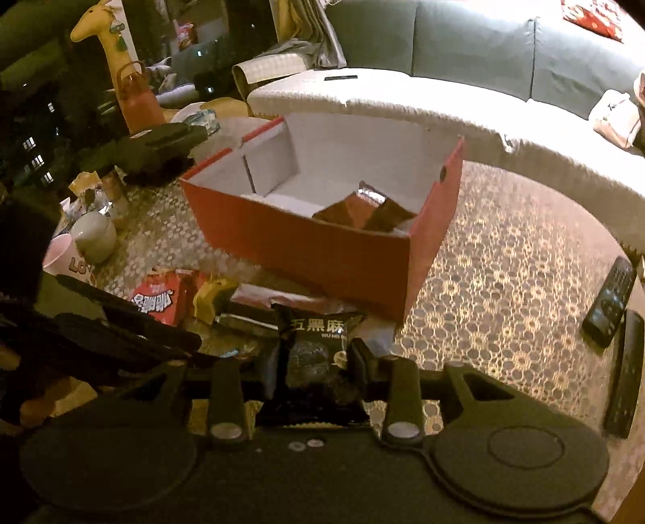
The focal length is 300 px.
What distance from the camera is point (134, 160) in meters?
0.510

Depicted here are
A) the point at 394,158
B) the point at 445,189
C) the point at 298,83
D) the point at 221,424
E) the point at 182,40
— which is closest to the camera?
the point at 221,424

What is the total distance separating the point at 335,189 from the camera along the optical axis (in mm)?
440

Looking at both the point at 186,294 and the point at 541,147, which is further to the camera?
the point at 541,147

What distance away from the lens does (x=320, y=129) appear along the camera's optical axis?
1.353ft

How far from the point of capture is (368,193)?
329mm

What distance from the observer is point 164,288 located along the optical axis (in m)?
0.311

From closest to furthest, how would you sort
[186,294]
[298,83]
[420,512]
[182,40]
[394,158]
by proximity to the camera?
[420,512]
[186,294]
[394,158]
[298,83]
[182,40]

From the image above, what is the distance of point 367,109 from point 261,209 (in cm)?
96.9

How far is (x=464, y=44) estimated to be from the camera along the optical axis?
995 millimetres

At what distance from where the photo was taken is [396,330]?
0.272 metres

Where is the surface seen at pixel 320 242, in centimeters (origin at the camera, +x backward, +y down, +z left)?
(-24.0, -2.6, -0.3)

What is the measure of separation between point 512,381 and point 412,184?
0.282 meters

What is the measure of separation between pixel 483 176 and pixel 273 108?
1201mm

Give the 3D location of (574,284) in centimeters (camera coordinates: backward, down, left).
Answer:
(-26.0, 1.2, -30.9)

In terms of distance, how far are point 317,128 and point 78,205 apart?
2.215ft

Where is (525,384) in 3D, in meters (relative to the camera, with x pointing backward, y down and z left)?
(-0.207, 0.098, -0.187)

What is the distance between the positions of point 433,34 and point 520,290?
59.24 inches

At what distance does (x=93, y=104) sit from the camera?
1.665 meters

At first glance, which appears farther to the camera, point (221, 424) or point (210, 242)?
point (210, 242)

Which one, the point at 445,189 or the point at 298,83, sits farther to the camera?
the point at 298,83

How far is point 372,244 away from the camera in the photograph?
21.0 centimetres

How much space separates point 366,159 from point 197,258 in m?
0.274
